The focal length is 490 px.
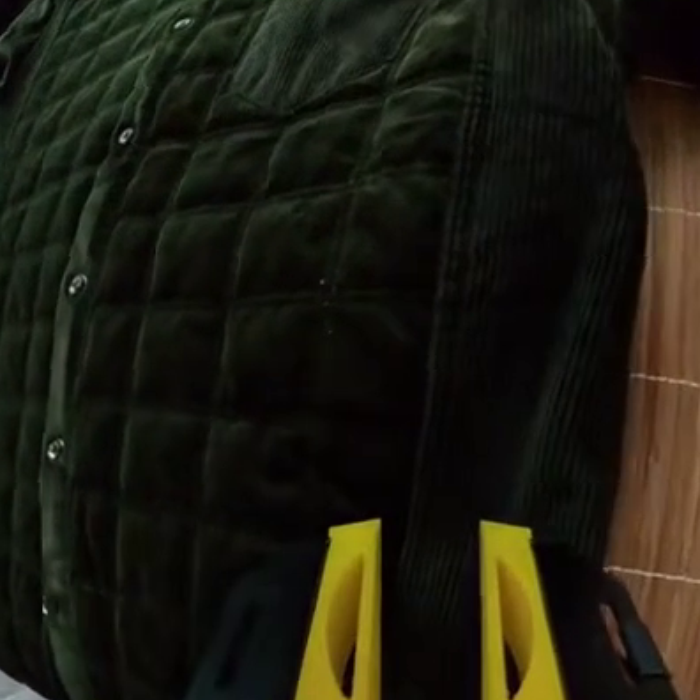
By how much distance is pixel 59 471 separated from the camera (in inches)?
10.18

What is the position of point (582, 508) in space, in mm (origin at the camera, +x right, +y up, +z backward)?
(71, -45, -134)

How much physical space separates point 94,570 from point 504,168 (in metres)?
0.264

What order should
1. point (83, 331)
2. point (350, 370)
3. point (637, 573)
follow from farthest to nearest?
point (83, 331) > point (350, 370) > point (637, 573)

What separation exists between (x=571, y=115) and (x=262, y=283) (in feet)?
0.434

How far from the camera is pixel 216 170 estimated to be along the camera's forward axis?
0.250 m

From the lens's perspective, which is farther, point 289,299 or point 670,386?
point 289,299

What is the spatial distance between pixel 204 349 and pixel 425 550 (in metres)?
0.134

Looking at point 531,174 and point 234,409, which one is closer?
point 531,174

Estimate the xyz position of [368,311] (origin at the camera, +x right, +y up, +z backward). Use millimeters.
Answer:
(7, 14, -188)

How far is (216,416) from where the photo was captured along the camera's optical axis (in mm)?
214

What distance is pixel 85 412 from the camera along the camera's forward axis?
25.6cm

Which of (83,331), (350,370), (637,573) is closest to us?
(637,573)

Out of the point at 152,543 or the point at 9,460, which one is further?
the point at 9,460

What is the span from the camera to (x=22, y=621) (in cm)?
27.2

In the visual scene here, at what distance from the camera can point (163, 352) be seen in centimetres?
23.7

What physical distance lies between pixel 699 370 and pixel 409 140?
13.3cm

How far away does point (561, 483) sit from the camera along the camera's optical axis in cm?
13.7

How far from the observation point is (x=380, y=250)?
18.9 cm

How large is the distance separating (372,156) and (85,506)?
218 mm

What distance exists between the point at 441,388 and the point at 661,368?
83 mm

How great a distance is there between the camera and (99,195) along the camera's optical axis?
28.7 cm

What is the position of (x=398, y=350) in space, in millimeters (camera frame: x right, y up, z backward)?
(17, 0, -180)
